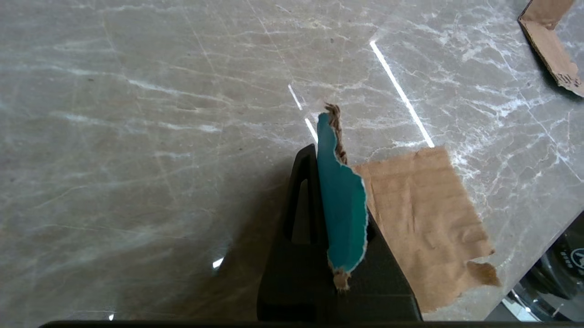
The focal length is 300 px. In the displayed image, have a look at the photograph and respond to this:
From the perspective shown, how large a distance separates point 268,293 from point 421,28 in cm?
21.8

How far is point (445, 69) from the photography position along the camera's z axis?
205 millimetres

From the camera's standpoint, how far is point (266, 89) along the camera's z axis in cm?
14.2

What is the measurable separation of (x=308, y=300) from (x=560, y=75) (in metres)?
0.33

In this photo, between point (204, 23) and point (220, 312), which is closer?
point (220, 312)

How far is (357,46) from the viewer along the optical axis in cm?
17.9

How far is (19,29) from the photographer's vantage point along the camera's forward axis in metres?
0.11

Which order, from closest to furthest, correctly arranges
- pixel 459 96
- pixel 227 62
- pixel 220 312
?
pixel 220 312 < pixel 227 62 < pixel 459 96

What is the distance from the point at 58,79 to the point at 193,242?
0.258 ft

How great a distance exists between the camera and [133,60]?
0.401ft

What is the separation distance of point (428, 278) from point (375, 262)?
0.04 meters

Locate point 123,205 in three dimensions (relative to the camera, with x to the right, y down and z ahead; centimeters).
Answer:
(-5.8, 1.3, 10.1)

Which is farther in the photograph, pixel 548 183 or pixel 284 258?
pixel 548 183

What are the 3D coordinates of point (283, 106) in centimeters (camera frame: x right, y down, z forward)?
(-0.5, -2.9, 14.2)

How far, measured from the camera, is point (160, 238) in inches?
3.99

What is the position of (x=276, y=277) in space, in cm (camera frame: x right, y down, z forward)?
(-0.4, 2.7, 7.2)

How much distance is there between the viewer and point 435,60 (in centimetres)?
20.5

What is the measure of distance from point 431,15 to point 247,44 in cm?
15.9

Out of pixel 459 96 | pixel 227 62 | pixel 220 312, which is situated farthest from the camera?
pixel 459 96

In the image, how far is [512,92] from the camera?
0.23 metres

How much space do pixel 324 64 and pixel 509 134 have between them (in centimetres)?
14.3

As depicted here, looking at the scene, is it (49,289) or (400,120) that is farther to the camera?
(400,120)

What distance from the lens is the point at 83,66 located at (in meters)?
0.11
